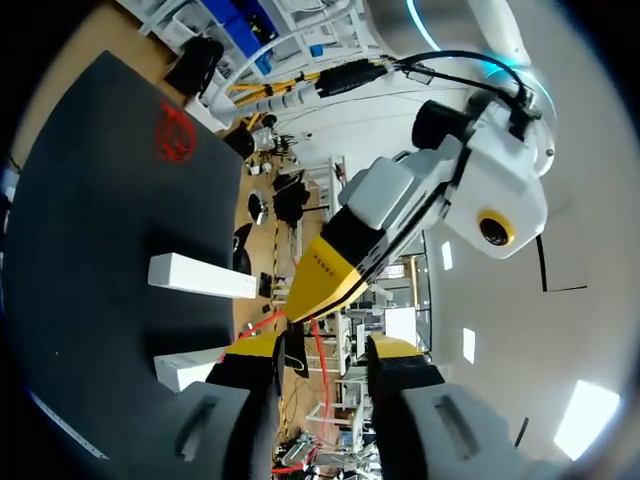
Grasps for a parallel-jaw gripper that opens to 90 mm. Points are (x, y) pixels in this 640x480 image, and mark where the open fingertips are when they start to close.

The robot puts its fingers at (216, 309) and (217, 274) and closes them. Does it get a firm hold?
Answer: No

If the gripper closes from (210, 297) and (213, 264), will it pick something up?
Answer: Yes

